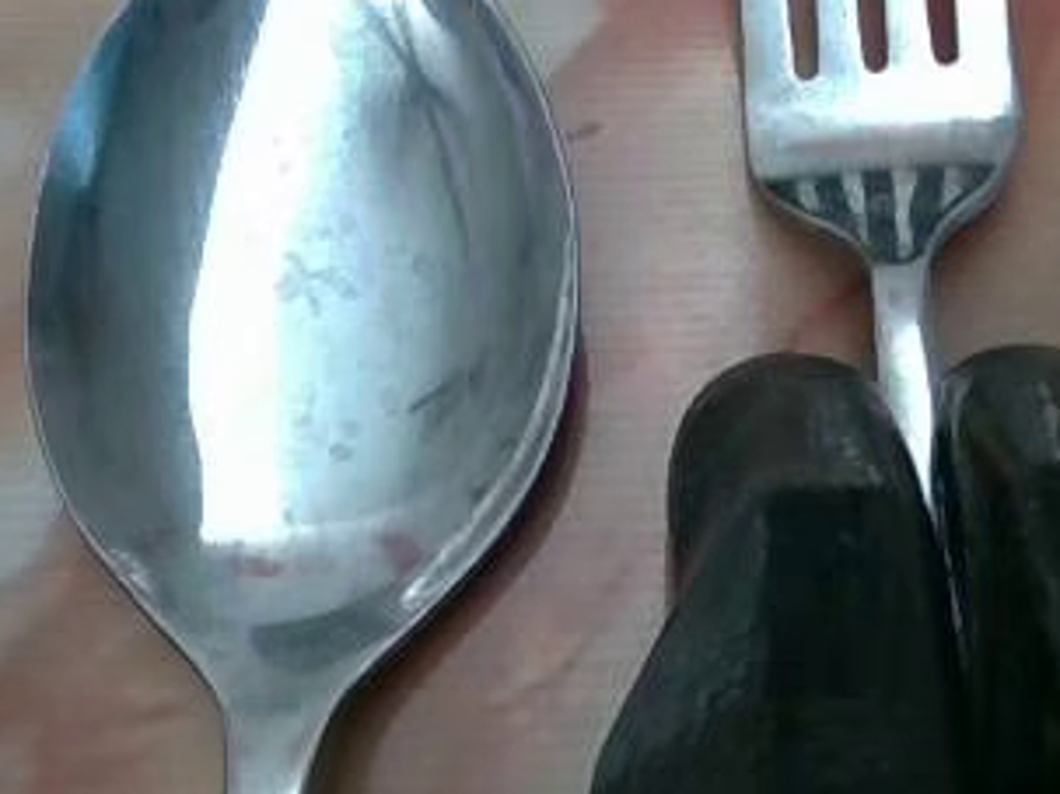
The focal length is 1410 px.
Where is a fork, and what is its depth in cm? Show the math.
Pixel: (883, 155)
Edge pixels: (742, 97), (1011, 74)
Apparent span = sqrt((1011 - 742)^2 + (97 - 74)^2) = 270 px
Physical span ≈ 2.6 cm
Depth = focal length * physical span / apparent span = 1410 * 2.6 / 270 = 13.6 cm
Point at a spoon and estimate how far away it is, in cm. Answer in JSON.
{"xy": [299, 302], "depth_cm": 10.1}
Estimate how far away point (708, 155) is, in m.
0.13
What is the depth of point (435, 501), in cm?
10.0
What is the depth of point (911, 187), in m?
0.13
